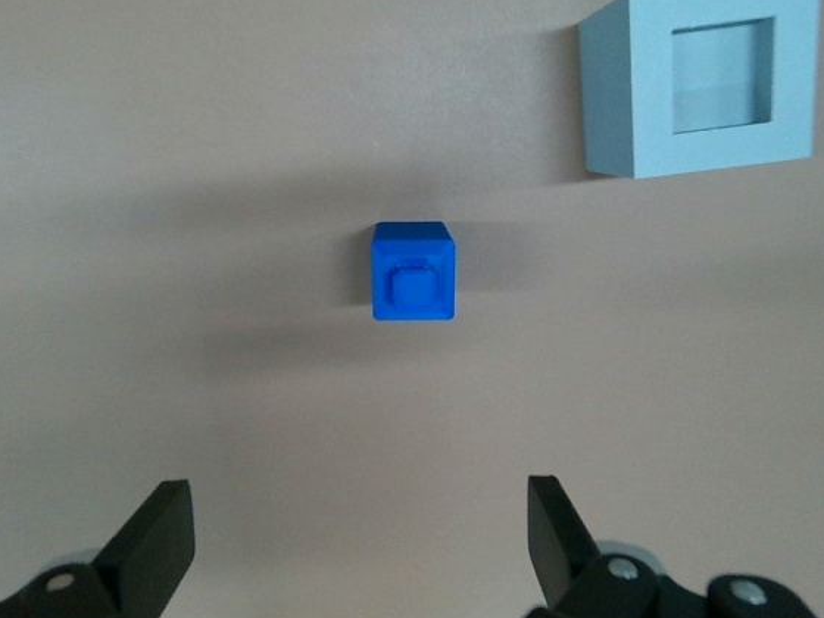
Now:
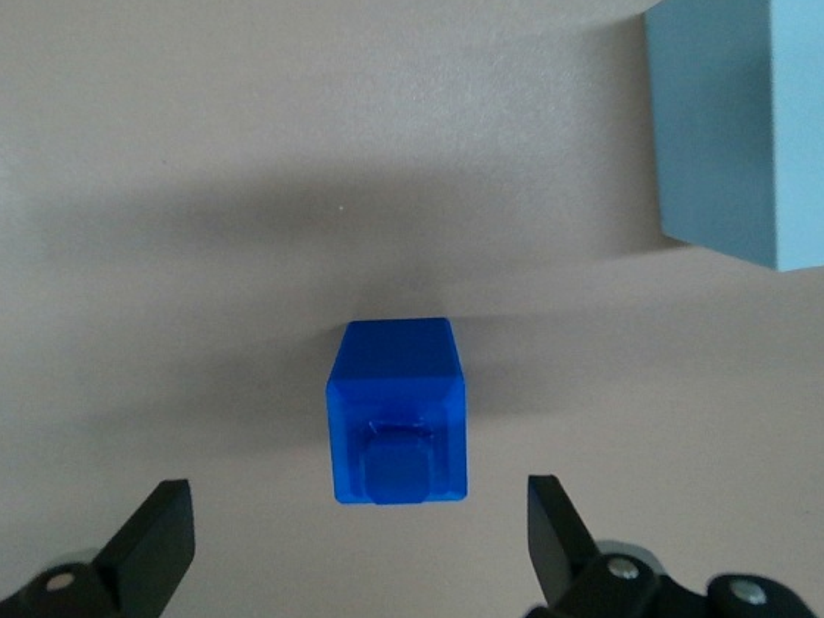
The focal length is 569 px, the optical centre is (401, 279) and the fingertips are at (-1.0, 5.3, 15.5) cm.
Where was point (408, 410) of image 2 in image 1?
[420, 259]
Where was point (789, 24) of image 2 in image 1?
[639, 40]
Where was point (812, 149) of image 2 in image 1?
[653, 110]
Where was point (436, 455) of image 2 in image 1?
[436, 286]
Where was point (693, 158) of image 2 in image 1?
[600, 117]
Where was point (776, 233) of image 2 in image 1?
[634, 158]
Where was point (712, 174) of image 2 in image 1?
[608, 126]
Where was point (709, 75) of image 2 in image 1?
[606, 66]
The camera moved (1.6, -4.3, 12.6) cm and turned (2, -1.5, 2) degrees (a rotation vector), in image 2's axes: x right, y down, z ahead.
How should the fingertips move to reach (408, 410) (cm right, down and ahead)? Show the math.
Match in image 1: (420, 259)
Lens distortion: small
With the camera's turn undone = (420, 259) rotated by (-2, 1.5, -2) degrees = (435, 278)
Parallax in y = 278 − 410 = -132 px
Pixels from centre = 278 − 279 = -1 px
Depth = (focal length × move down − pixels from centre × move ahead) / parallax = (569 × (-4.3) − (-1) × 12.6) / (-132) = (-2446.7 − (-12.6)) / (-132) = -2434.1 / (-132) = 18.4 cm
Right of the camera = (x − centre x) × depth / focal length = (408 − 401) × 18.4 / 569 = 0.2 cm
Down from the camera = (y − centre y) × depth / focal length = (410 − 279) × 18.4 / 569 = 4.2 cm
From the fingertips = (right, down, depth) − fingertips = (0.2, 4.2, 18.4) − (-1.0, 5.3, 15.5) = (1.2, -1.1, 2.9) cm
Would the fingertips close on that exact spot? no
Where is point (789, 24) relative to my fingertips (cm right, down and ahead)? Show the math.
Match in image 1: (639, 40)
Lens distortion: small
With the camera's turn undone = (639, 40) rotated by (-2, 1.5, -2) degrees = (645, 52)
Parallax in x = 645 − 789 = -144 px
Pixels from centre = 645 − 401 = 244 px
Depth = (focal length × move right − pixels from centre × move ahead) / parallax = (569 × 1.6 − 244 × 12.6) / (-144) = (910.4 − 3074.4) / (-144) = -2164 / (-144) = 15.0 cm
Right of the camera ≈ 10.4 cm
Down from the camera ≈ -6.8 cm
From the fingertips = (right, down, depth) − fingertips = (10.4, -6.8, 15.0) − (-1.0, 5.3, 15.5) = (11.4, -12.1, -0.5) cm
Would the fingertips close on that exact spot? no
